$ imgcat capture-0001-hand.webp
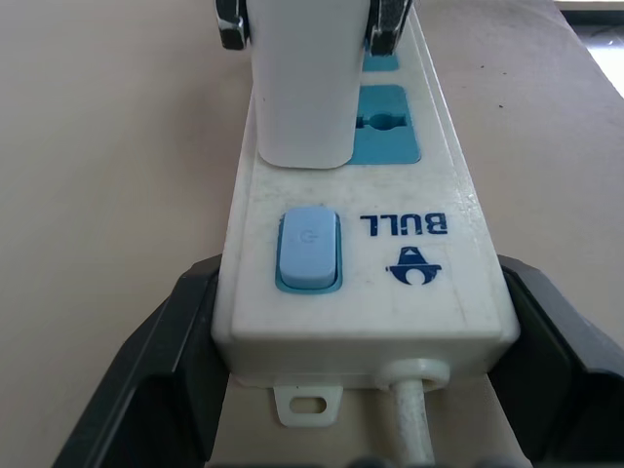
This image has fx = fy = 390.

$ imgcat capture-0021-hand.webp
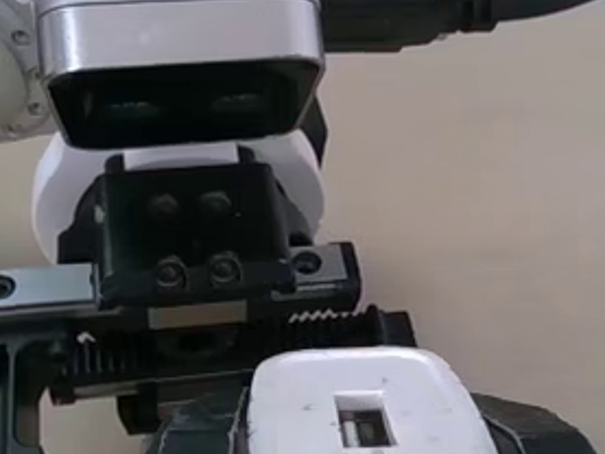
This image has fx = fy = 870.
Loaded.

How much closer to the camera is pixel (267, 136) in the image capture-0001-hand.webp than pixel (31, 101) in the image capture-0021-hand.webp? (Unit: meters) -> 0.147 metres
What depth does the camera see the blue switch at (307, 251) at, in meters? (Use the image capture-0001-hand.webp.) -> about 0.076 metres
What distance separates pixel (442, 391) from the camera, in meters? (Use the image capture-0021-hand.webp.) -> about 0.083 metres
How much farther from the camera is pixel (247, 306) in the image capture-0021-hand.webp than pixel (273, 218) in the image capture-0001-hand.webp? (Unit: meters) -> 0.080 metres
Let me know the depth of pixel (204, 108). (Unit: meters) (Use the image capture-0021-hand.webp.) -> about 0.145 metres
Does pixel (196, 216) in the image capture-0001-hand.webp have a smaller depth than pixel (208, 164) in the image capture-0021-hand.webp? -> yes
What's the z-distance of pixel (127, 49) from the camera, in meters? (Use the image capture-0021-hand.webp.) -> about 0.123 metres
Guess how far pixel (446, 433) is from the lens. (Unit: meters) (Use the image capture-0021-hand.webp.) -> about 0.077 metres
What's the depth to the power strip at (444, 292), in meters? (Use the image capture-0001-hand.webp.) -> about 0.074 metres
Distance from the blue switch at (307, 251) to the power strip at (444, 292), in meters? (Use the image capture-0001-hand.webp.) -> about 0.028 metres
